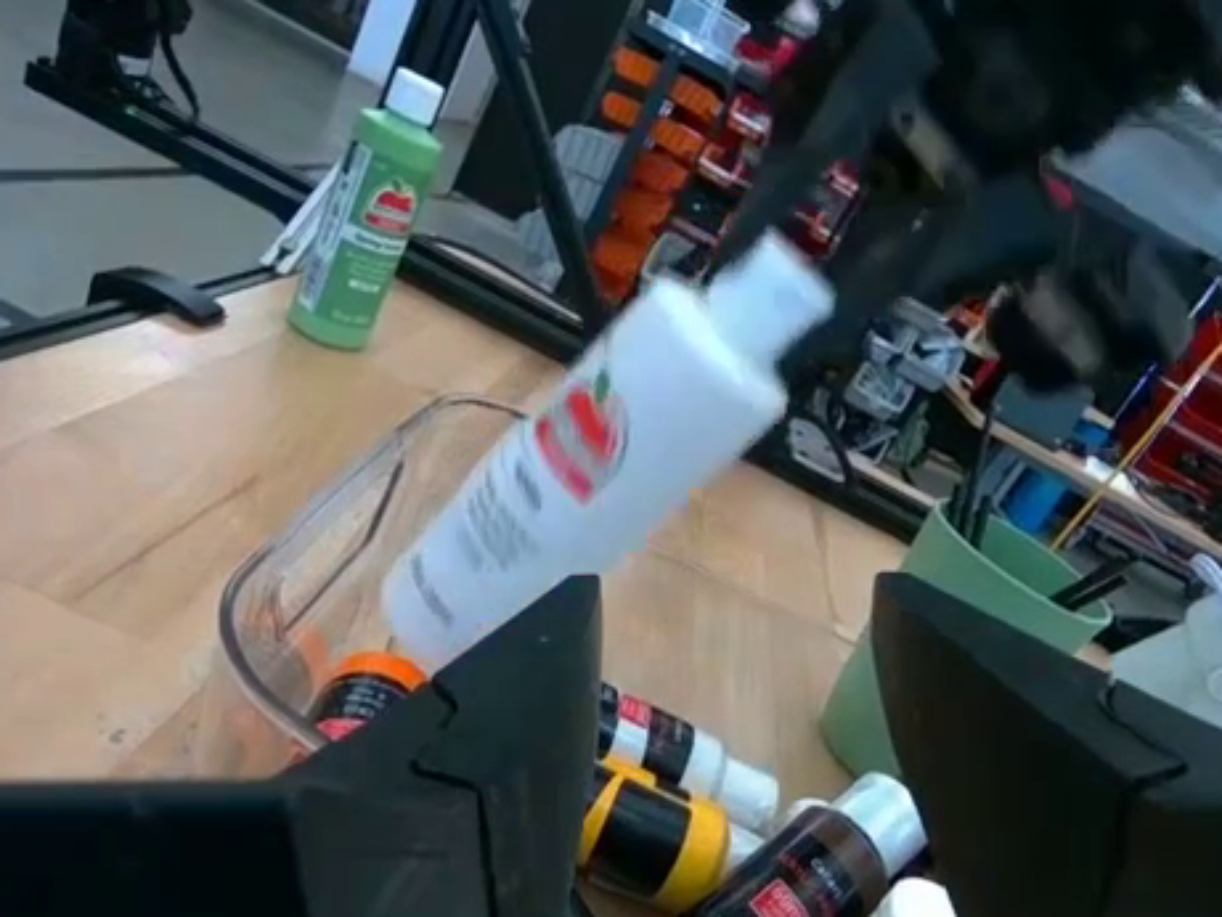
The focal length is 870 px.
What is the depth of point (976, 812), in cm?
7.9
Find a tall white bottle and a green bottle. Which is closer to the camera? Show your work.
Tall white bottle: pixel (666, 401), depth ~ 21.2 cm
Green bottle: pixel (390, 162), depth ~ 47.1 cm
Comparison: 21.2 < 47.1
Closer: tall white bottle
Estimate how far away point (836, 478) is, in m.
0.703
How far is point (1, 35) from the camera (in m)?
3.343
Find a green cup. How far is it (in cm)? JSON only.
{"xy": [1003, 579], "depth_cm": 34.2}
